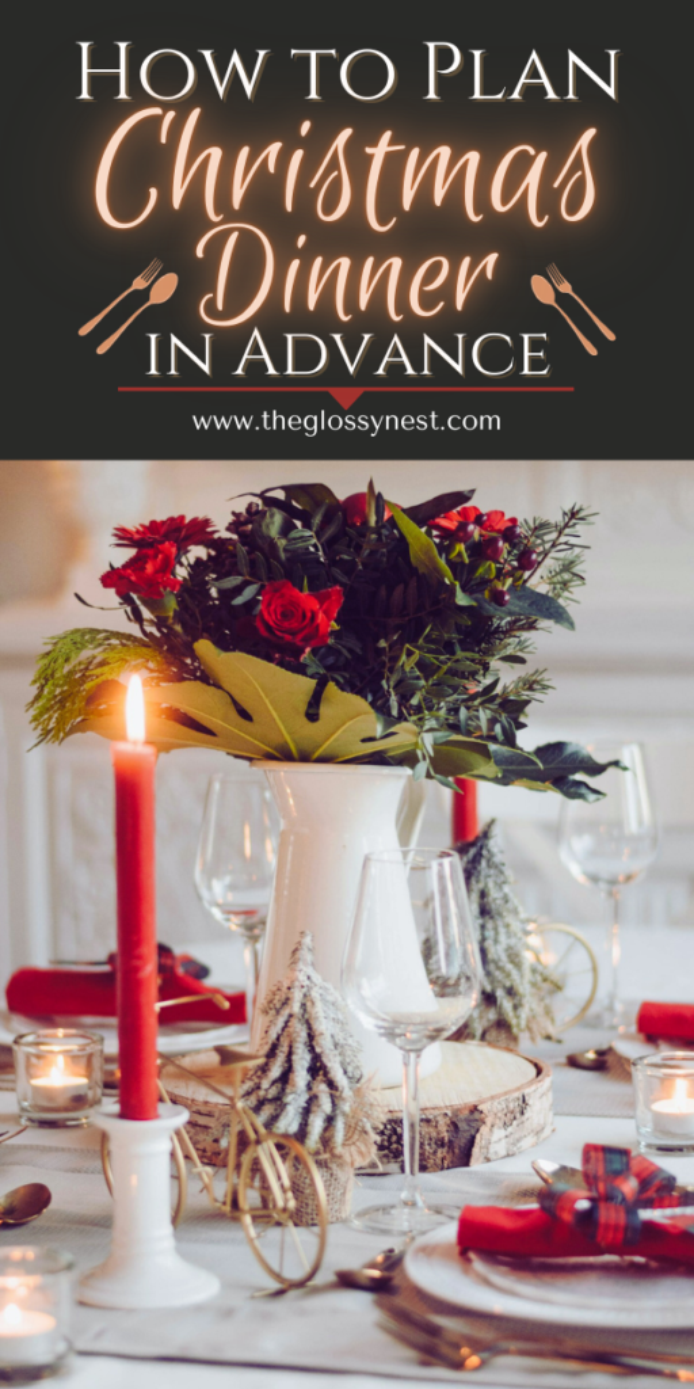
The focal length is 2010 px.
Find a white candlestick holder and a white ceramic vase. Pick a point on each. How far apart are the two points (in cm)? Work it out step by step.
White candlestick holder: pixel (143, 1220), depth ≈ 100.2 cm
White ceramic vase: pixel (332, 874), depth ≈ 129.4 cm
Gap in the image plane ≈ 17.3 cm
Depth gap = 129.4 − 100.2 = 29.2 cm
Distance = √(gap in the image plane² + depth gap²) = √(17.3² + 29.2²) = 33.9 cm
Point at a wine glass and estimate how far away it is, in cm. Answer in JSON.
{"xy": [411, 988], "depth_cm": 108.9}
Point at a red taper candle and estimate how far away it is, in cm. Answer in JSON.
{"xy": [136, 913], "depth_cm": 99.4}
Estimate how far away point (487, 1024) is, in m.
1.49
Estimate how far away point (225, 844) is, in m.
1.52
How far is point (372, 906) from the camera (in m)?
1.09
